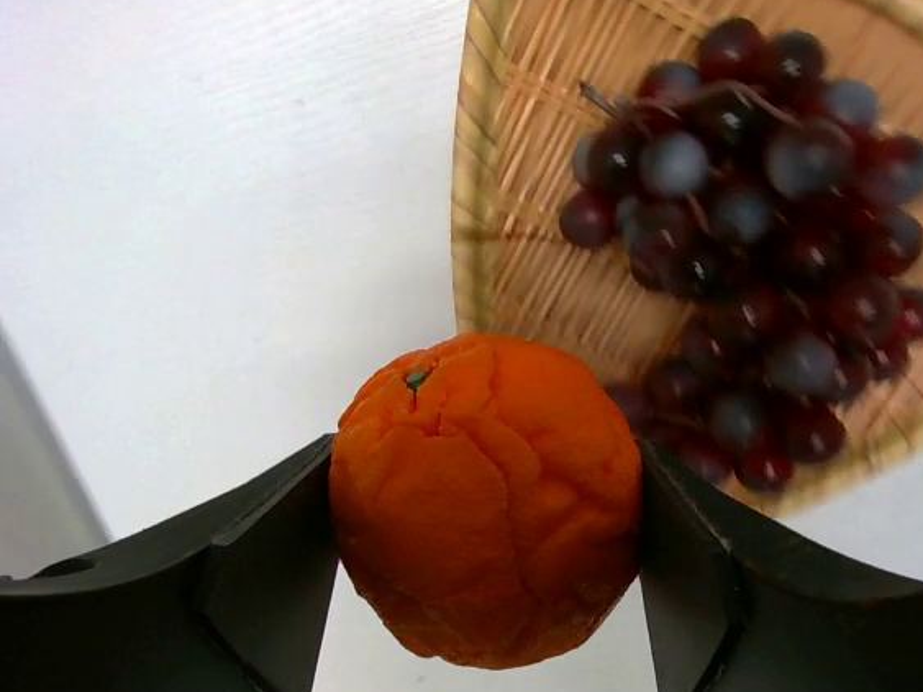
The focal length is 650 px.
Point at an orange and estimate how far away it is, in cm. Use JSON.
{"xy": [486, 487], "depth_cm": 10.8}
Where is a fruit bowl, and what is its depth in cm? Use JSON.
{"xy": [541, 36], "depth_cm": 20.0}
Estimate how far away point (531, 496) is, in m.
0.11
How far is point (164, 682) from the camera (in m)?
0.07
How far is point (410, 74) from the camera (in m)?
0.23
